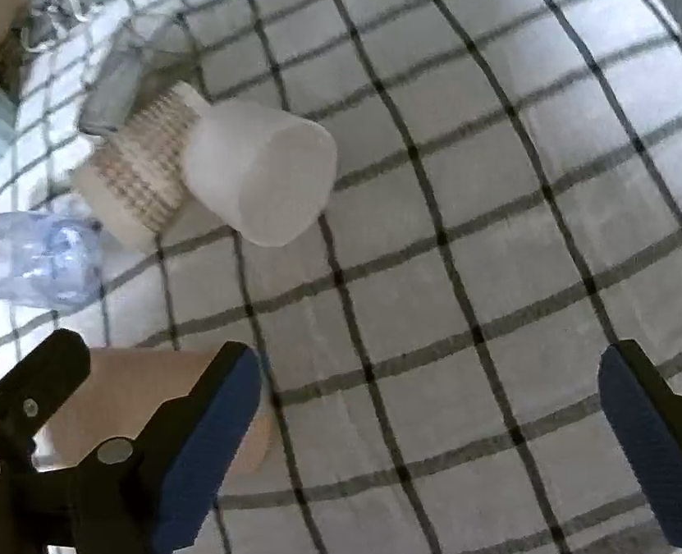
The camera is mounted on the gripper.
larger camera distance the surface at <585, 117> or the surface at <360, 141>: the surface at <360, 141>
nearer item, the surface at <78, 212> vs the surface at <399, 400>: the surface at <399, 400>
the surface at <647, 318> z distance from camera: 21 cm
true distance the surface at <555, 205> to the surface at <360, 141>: 12 cm
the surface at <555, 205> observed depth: 23 cm
